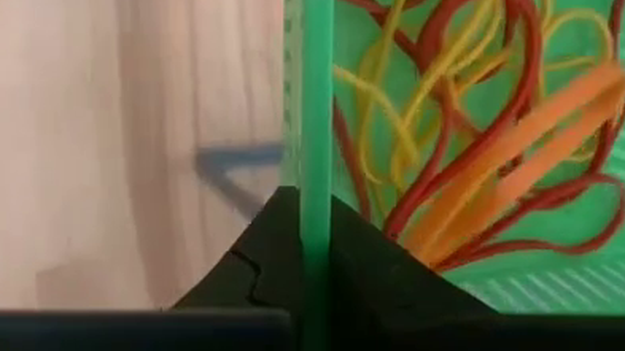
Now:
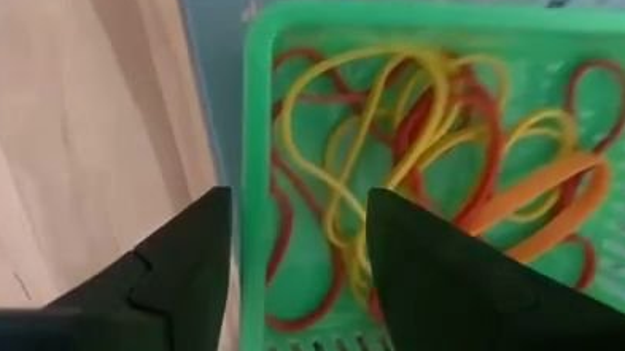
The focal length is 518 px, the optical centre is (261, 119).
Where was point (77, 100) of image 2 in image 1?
hidden
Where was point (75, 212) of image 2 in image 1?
out of view
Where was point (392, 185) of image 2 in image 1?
on the gripper
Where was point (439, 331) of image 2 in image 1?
on the gripper
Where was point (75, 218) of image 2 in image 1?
out of view
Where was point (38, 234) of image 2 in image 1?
out of view
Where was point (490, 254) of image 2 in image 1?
on the gripper
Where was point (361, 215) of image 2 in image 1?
on the gripper
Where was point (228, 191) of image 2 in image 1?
on the gripper
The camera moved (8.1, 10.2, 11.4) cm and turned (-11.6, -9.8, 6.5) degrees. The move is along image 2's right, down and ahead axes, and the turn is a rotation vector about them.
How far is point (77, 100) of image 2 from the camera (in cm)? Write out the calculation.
Same point in image 1: hidden, so can't triangulate
Estimated depth ≈ 28.2 cm
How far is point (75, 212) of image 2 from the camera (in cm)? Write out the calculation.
Same point in image 1: out of view, so can't triangulate
Estimated depth ≈ 29.7 cm
